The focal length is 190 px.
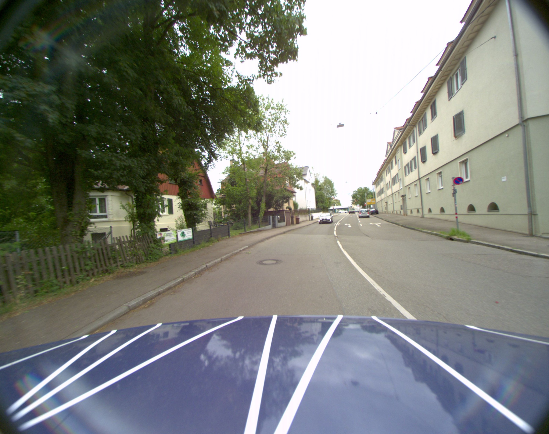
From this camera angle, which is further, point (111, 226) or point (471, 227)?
point (111, 226)

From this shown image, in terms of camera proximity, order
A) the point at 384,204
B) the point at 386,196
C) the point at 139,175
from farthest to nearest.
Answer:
the point at 384,204 > the point at 386,196 > the point at 139,175

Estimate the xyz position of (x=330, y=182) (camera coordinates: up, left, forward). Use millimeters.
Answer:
(10759, -16292, 57290)

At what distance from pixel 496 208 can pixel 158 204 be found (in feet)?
54.2

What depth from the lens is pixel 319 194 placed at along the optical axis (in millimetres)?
54155

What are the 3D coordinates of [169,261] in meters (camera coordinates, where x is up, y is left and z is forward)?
(-1.54, 3.89, 7.06)

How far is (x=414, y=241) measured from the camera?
10514 mm

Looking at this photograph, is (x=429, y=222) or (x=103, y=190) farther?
(x=429, y=222)

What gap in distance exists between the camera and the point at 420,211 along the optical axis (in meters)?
22.5

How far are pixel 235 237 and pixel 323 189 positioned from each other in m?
50.0

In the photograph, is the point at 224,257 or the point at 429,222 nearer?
the point at 224,257

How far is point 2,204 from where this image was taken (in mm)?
5804

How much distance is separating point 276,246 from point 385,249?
5027 millimetres

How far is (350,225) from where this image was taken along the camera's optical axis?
21803mm

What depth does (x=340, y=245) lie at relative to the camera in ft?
32.4

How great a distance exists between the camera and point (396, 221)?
21.2 m

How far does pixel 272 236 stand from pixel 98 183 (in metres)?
9.77

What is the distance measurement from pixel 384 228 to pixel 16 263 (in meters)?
20.2

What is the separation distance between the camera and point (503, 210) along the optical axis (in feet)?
31.3

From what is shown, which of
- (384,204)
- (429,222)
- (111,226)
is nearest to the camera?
(111,226)

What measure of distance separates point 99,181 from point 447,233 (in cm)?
1566

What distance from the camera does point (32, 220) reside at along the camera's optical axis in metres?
5.88

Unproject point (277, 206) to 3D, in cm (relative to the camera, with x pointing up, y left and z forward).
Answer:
(156, -30, 2448)
